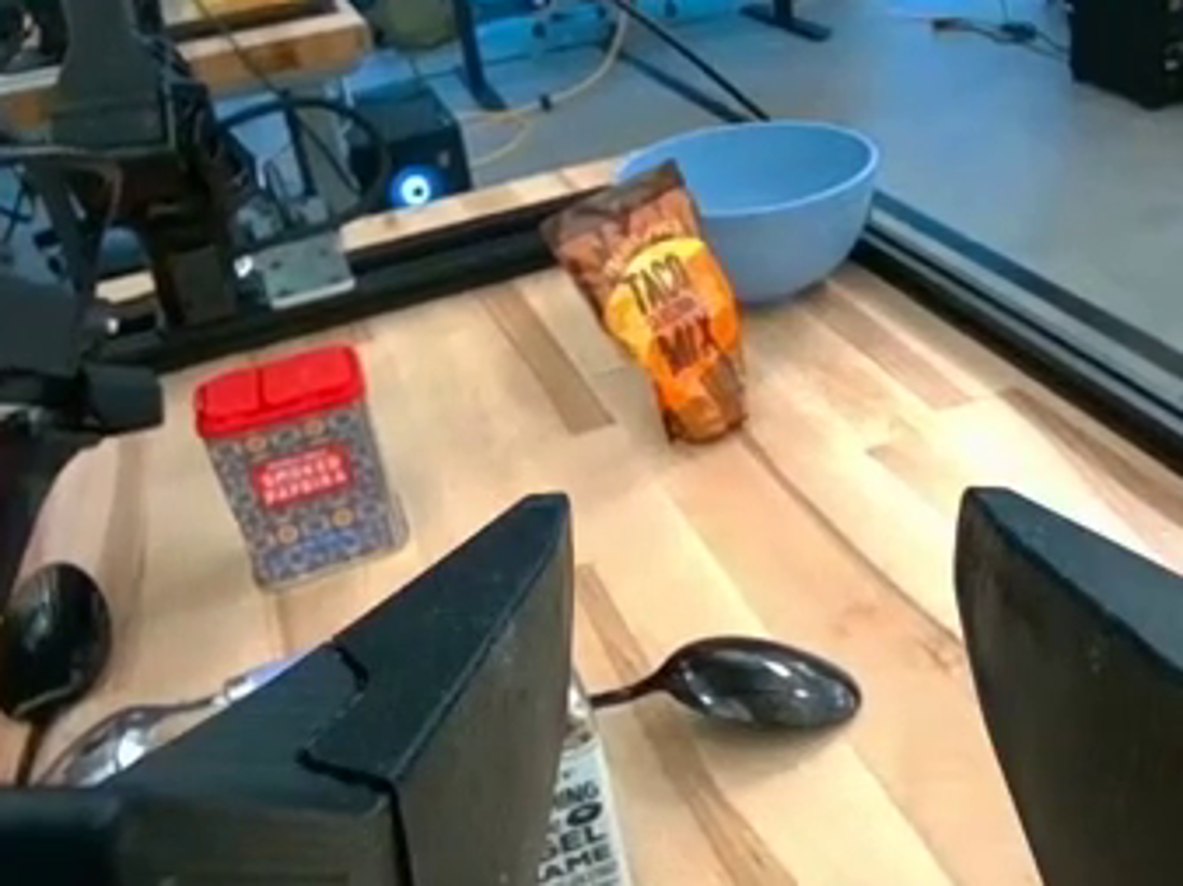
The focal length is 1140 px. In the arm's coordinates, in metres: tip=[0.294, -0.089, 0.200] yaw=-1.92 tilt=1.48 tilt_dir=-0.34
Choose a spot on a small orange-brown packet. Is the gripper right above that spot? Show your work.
Small orange-brown packet: pixel (628, 243)
Spot straight below the gripper: below the picture
Offset right in the picture ≈ -0.051 m
Offset up in the picture ≈ 0.390 m
Picture right, in the arm's axes = (cos(yaw), sin(yaw)) = (cos(-1.92), sin(-1.92)) = (-0.342, -0.940)
Picture up, in the arm's axes = (-sin(yaw), cos(yaw)) = (0.940, -0.342)
Move = offset right × picture right + offset up × picture up = -0.051 × (-0.342, -0.940) + 0.390 × (0.940, -0.342) = (0.384, -0.085) m
New position = tip + move = (0.294, -0.089) + (0.384, -0.085) = (0.678, -0.174) m
Length of the move = √(0.384² + (-0.085)²) = 0.393 m
Lined up (within 0.02 m)? 0.393 ≥ 0.02, so no
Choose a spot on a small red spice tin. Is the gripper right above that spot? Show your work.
Small red spice tin: pixel (285, 425)
Spot straight below the gripper: below the picture
Offset right in the picture ≈ -0.186 m
Offset up in the picture ≈ 0.298 m
Picture right, in the arm's axes = (cos(yaw), sin(yaw)) = (cos(-1.92), sin(-1.92)) = (-0.342, -0.940)
Picture up, in the arm's axes = (-sin(yaw), cos(yaw)) = (0.940, -0.342)
Move = offset right × picture right + offset up × picture up = -0.186 × (-0.342, -0.940) + 0.298 × (0.940, -0.342) = (0.344, 0.073) m
New position = tip + move = (0.294, -0.089) + (0.344, 0.073) = (0.638, -0.016) m
Length of the move = √(0.344² + 0.073²) = 0.352 m
Lined up (within 0.02 m)? 0.352 ≥ 0.02, so no
